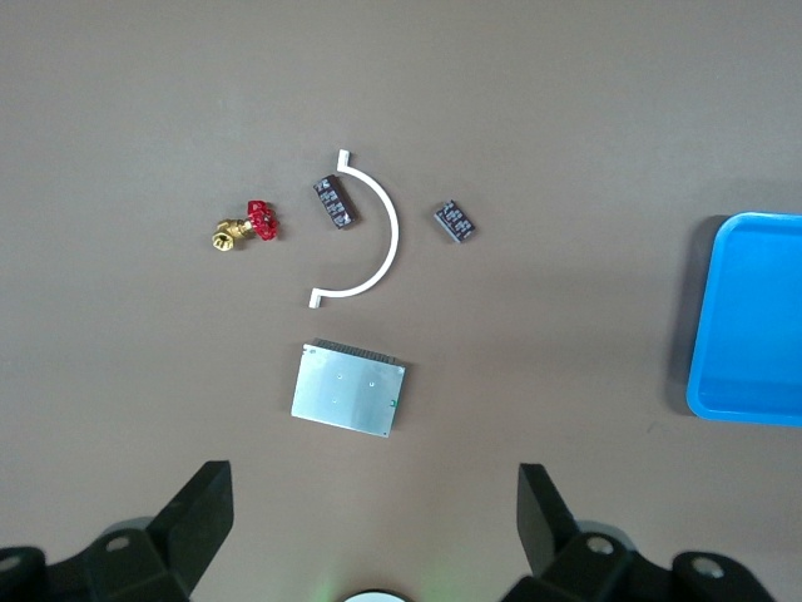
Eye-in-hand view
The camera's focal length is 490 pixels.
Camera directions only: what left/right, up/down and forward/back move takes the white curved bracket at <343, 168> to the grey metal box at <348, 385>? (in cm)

0.2 cm right / 26.6 cm down / 3.2 cm forward

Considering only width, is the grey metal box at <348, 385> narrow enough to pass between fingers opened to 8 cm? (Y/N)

N

